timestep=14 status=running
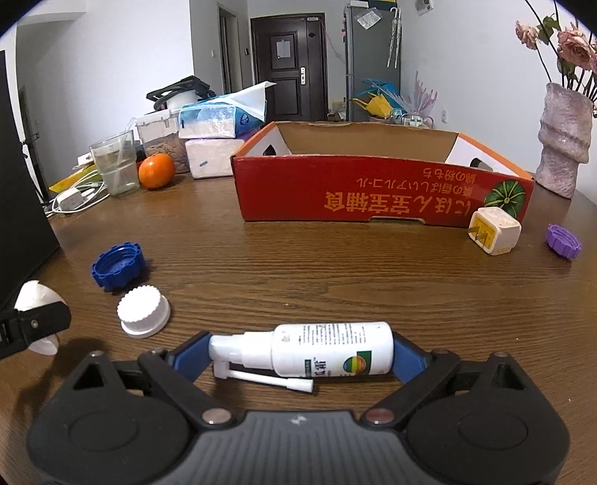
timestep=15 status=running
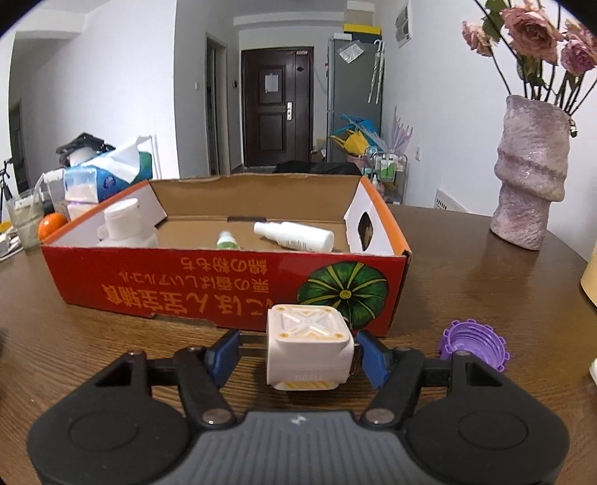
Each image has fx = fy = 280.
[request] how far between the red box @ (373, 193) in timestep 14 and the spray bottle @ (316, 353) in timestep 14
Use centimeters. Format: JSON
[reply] {"value_cm": 17.2}
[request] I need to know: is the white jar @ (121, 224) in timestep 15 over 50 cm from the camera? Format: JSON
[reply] {"value": false}
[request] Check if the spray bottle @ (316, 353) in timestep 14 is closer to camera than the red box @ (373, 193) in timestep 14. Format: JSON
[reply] {"value": true}
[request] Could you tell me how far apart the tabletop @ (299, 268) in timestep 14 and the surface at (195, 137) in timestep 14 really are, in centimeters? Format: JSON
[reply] {"value_cm": 29.4}
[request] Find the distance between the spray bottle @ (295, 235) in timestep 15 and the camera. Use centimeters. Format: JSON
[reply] {"value_cm": 29.2}
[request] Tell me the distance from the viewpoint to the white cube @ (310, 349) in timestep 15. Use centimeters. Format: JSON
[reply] {"value_cm": 11.0}
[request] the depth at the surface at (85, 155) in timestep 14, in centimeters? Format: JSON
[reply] {"value_cm": 42.9}
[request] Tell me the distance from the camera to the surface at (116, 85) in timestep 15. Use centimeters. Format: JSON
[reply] {"value_cm": 184.4}
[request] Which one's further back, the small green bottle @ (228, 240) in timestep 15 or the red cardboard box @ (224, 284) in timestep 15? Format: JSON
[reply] {"value": "small green bottle"}
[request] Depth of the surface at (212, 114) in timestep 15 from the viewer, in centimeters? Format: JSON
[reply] {"value_cm": 302.7}
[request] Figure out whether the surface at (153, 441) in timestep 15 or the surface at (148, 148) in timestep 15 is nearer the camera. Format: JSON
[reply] {"value": "surface at (153, 441) in timestep 15"}
